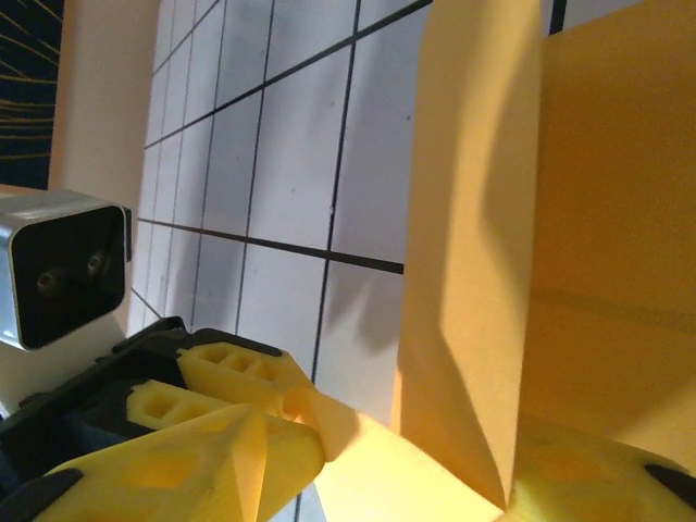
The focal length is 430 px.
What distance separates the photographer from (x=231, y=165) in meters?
0.315

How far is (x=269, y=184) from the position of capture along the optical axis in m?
0.260

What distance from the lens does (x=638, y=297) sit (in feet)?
0.315

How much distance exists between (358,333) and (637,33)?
0.131 meters

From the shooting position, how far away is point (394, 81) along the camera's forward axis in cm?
17.1

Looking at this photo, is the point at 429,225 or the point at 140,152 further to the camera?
the point at 140,152

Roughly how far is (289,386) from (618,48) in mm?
136

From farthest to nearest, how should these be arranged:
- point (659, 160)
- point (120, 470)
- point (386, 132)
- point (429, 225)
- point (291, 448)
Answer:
point (386, 132) > point (429, 225) > point (291, 448) > point (659, 160) > point (120, 470)

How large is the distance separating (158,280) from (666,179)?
484mm

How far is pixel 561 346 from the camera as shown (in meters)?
0.110

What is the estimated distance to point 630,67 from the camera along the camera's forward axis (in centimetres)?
10.1

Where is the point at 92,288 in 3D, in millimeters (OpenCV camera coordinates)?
(-92, 8, 155)

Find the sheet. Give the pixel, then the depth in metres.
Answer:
(564, 218), 0.111 metres

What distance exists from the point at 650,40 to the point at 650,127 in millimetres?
20

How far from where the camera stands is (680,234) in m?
0.091

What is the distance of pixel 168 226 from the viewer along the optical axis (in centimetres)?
46.3

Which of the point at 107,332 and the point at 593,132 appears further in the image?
the point at 107,332

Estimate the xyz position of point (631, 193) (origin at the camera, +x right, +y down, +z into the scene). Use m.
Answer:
(0.066, -0.017, 0.099)
